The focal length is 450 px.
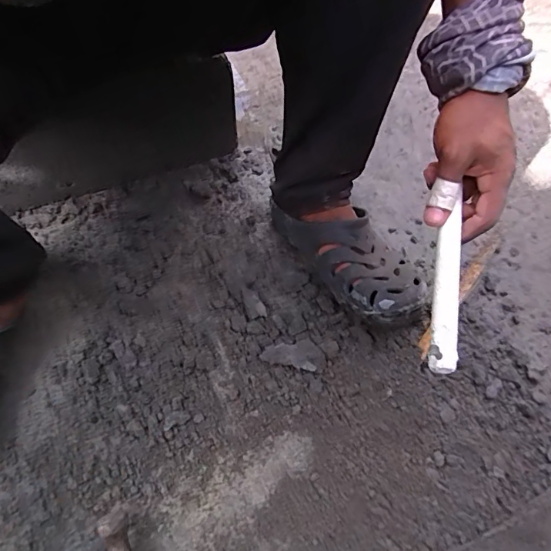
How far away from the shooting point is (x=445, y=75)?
38.1cm

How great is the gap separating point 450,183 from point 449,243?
0.175ft

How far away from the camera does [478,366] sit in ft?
1.938

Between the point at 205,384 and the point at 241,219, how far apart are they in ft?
0.843

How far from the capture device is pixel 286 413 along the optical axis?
0.559 meters

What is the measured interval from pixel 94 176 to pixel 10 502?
0.440 meters

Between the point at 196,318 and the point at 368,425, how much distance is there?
25.6cm

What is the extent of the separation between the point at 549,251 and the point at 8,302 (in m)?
0.755

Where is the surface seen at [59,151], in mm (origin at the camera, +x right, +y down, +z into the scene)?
(-309, -177, 634)

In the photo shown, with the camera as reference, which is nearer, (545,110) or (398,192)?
(398,192)

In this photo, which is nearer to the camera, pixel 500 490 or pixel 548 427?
pixel 500 490

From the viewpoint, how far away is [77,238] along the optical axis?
669 millimetres

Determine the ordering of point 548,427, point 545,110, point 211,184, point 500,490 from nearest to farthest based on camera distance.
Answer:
point 500,490
point 548,427
point 211,184
point 545,110

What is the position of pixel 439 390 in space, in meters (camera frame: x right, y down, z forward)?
(0.195, 0.137, 0.552)

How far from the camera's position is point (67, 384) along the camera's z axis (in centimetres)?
56.6

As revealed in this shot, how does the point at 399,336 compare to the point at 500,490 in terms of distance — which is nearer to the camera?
the point at 500,490

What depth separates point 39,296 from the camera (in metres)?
0.625

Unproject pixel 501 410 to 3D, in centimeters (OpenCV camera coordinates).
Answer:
(27.5, 16.4, 56.7)

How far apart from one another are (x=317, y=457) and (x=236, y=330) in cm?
18.4

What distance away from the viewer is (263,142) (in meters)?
0.772

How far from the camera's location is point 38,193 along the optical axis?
25.88 inches

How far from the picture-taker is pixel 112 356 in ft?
1.914

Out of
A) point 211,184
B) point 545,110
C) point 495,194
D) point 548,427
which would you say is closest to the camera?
point 495,194
